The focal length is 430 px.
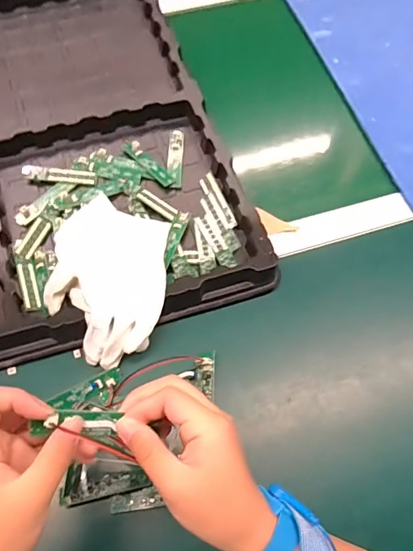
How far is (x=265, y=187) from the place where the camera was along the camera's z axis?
52.47 inches

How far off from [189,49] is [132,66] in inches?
18.30

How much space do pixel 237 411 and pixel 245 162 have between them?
96.9 centimetres

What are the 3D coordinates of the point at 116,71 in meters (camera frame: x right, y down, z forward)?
(-0.127, -0.269, 0.666)

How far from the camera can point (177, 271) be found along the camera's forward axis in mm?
476

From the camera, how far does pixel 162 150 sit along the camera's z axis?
577 mm

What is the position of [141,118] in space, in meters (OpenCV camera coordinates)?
(-0.084, -0.188, 0.597)

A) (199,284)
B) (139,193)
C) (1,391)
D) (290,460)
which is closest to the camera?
(1,391)

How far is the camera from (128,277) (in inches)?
17.53

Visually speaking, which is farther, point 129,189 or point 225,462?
point 129,189

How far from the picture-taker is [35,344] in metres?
0.425

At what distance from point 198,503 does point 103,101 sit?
56.2 cm

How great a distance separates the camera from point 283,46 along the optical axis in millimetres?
1195

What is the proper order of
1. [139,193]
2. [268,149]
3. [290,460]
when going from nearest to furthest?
[290,460], [139,193], [268,149]

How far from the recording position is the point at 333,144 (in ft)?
4.312

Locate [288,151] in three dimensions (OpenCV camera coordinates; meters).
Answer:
(0.223, -0.322, 1.311)

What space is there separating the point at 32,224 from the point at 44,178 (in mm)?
69

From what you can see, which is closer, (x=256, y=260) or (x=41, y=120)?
(x=256, y=260)

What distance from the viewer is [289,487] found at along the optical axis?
15.12 inches

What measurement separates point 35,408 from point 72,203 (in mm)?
323

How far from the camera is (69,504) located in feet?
1.157

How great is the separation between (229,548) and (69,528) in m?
0.216

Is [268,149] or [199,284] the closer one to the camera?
[199,284]
